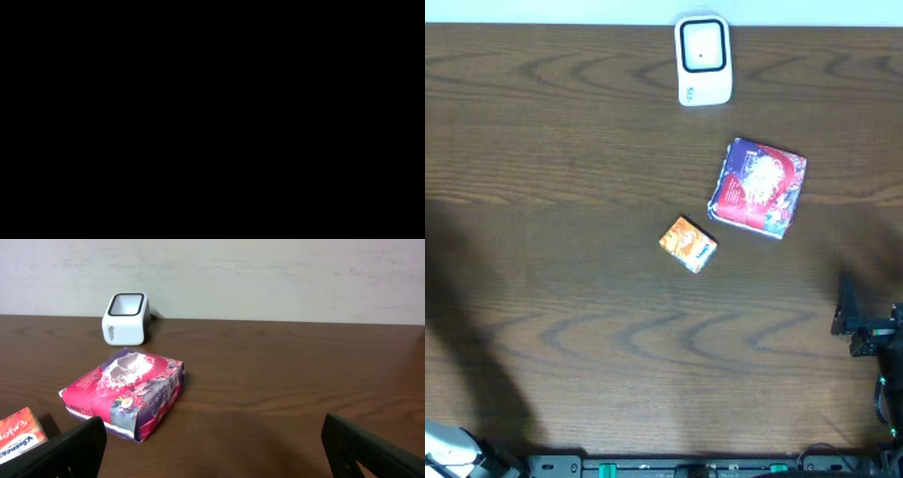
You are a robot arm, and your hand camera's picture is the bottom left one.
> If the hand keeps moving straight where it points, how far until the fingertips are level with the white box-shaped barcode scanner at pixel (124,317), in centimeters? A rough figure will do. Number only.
37
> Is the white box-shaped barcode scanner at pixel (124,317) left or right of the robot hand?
left
